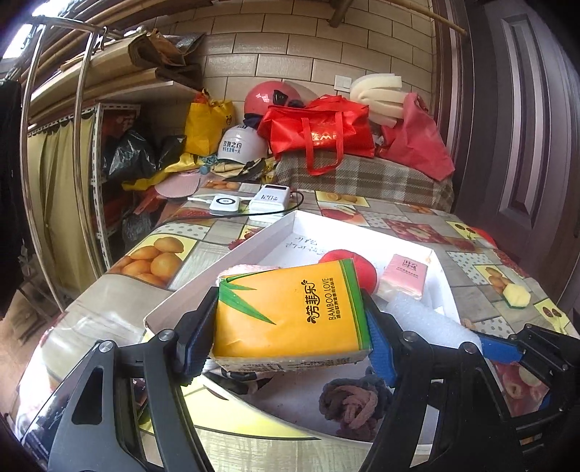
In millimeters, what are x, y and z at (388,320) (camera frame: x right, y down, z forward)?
(43, 35, 82)

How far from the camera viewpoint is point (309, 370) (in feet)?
0.519

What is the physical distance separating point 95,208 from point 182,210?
651 millimetres

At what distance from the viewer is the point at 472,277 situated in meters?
0.314

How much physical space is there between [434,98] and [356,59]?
1.521 feet

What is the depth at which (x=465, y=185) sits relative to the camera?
0.712 metres

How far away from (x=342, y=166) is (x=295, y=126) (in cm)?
21.8

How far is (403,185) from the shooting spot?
74.8cm

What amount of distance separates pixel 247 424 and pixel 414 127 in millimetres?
930

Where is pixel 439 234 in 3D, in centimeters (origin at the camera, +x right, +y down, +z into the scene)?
(39.8, -0.9, 48.6)

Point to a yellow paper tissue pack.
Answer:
[294, 309]

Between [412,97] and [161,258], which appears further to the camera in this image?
[412,97]

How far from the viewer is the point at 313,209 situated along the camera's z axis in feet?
1.756

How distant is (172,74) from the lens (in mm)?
577

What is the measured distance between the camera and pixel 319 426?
0.114 m

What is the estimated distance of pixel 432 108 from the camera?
2.809 feet

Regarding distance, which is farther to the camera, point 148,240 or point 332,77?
point 332,77
